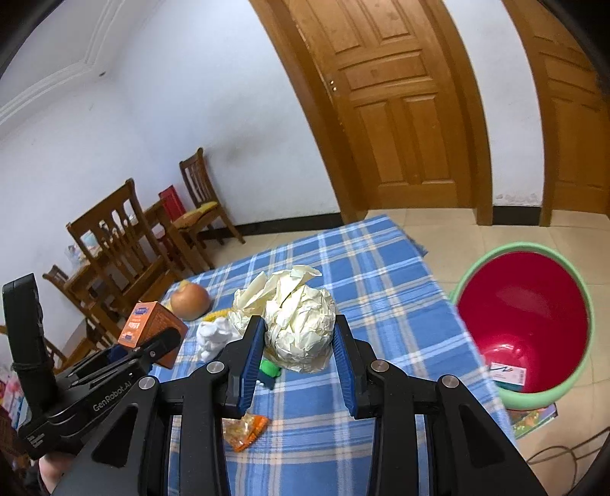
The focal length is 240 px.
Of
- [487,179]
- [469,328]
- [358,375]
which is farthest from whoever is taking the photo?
[487,179]

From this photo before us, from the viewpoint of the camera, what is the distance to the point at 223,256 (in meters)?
2.021

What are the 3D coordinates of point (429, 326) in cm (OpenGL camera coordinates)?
(14.3, -7.2, -22.6)

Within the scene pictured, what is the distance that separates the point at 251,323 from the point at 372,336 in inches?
7.21

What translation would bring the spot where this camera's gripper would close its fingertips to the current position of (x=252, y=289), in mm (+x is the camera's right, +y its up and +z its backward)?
(-28, 21, -1)

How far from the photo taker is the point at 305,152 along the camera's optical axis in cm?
134.4

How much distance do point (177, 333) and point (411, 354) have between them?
22.4 cm

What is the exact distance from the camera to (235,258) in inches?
74.23

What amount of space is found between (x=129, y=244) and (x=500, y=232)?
1.921 meters

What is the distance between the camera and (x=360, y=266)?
0.358 metres

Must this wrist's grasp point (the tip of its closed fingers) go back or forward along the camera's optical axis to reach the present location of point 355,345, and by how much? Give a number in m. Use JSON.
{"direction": "back", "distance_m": 0.040}

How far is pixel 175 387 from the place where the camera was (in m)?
0.067

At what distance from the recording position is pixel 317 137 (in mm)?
1227

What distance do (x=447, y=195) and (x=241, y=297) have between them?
1559 millimetres

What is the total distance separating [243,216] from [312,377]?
1.902 metres

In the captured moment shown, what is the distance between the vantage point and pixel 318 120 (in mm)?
1154

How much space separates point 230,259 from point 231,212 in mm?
440

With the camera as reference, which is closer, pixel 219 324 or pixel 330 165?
pixel 219 324

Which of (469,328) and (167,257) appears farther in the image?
(167,257)

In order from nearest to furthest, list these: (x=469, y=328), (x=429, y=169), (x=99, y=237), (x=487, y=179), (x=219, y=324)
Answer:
(x=219, y=324) → (x=469, y=328) → (x=99, y=237) → (x=487, y=179) → (x=429, y=169)

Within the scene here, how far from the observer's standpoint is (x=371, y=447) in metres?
0.149

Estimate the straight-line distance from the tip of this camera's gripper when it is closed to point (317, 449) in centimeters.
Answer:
14.0

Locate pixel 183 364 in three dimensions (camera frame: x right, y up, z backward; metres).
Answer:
(-0.183, -0.163, -0.312)

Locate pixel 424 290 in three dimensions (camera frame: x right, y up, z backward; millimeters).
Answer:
(158, -37, -268)

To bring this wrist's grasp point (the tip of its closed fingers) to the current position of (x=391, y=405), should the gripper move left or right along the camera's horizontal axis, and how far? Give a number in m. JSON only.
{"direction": "right", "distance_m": 0.026}

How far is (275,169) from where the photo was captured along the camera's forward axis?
5.039 feet

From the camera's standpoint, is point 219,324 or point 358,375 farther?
point 219,324
